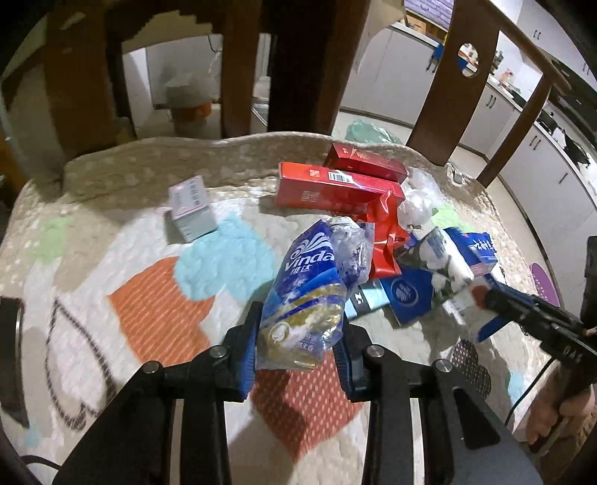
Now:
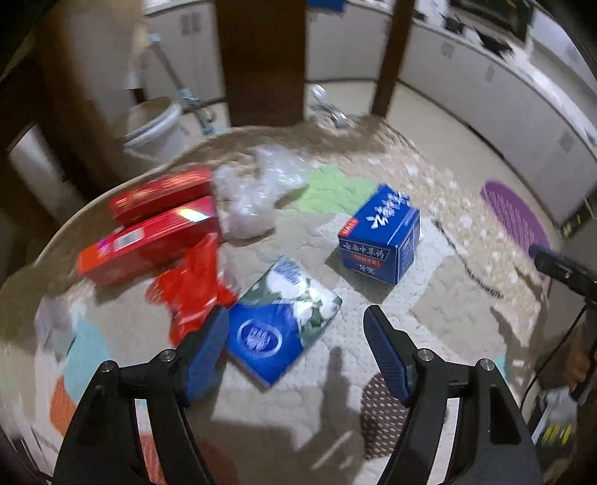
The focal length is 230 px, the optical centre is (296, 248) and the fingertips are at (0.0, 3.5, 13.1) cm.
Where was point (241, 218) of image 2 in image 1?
[413, 208]
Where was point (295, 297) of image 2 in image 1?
[436, 268]
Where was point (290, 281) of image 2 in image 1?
[436, 254]
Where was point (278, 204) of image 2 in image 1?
[431, 212]
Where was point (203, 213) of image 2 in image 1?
[396, 192]
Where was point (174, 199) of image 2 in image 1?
[381, 171]
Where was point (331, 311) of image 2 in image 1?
[459, 287]
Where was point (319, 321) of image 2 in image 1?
[448, 292]
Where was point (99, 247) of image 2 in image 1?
[310, 169]
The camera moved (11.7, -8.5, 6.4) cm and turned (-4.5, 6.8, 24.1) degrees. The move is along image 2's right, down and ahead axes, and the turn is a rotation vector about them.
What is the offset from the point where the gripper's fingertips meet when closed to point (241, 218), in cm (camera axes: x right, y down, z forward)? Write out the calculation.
Same point in image 1: (413, 208)
Lens distortion: too large to triangulate
Estimated depth ≈ 18.1 cm
Right of the camera ≈ -4.5 cm
Down from the camera ≈ -2.4 cm
From the fingertips = (right, down, depth) - fingertips = (-4.5, -2.4, 18.1) - (0.0, 3.5, 13.1) = (-4.5, -5.9, 5.0) cm
If I closed now, would that point be between the fingertips? no
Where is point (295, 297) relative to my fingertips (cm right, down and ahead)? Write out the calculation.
Same point in image 1: (436, 268)
Lens distortion: too large to triangulate
Estimated depth ≈ 14.2 cm
Right of the camera = (x - centre x) * depth / focal length = (295 - 296) * 14.2 / 230 = -0.1 cm
Down from the camera = (y - centre y) * depth / focal length = (297 - 248) * 14.2 / 230 = 3.0 cm
From the fingertips = (right, down, depth) - fingertips = (-0.1, 3.0, 14.2) - (0.0, 3.5, 13.1) = (-0.1, -0.5, 1.1) cm
If I closed now, would that point be between the fingertips? maybe
